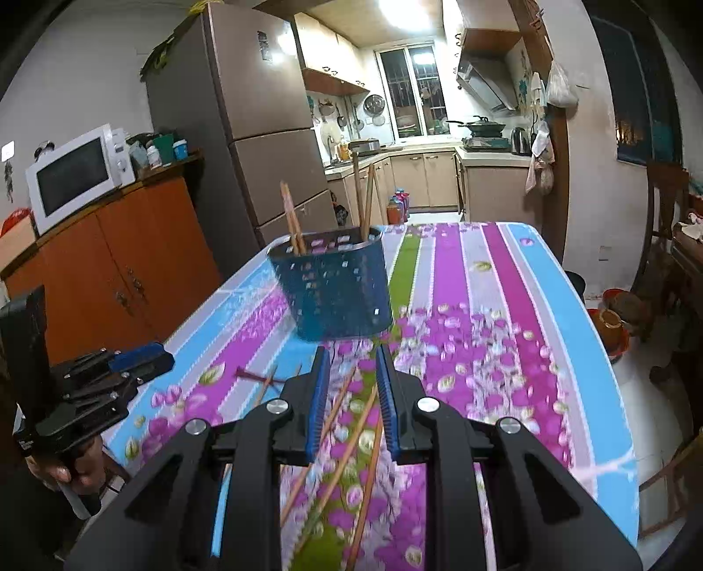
### Is point <374, 465> nearer than 5 inches to the camera or not? True or false?
false

### Work out how far point <508, 112> is from the camera's viewpoint. I need it in inches. Use a full sentence.
Point <508, 112> lies at roughly 62.9 inches from the camera.

### Next: depth of point <390, 221> minus depth of point <164, 105>. I need it in inches. Use a full sentence.
The front-to-back separation from point <164, 105> back to point <390, 221> is 75.9 inches.

### Determine whether point <291, 452> is positioned at a distance of less than 6 inches from the camera. True or false?
true

### Tell me how far it is between point <374, 465> and point <151, 262>. I need it in inches. Use a full sentence.
A straight line from point <374, 465> to point <151, 262> would be 38.3 inches long.

### What's the range from the camera to point <151, 262>, in inches? Use a full sentence.
Relative to the camera, point <151, 262> sits at a depth of 30.5 inches.

### 190 inches: is point <367, 72> farther than that from the camera? True or false?
false

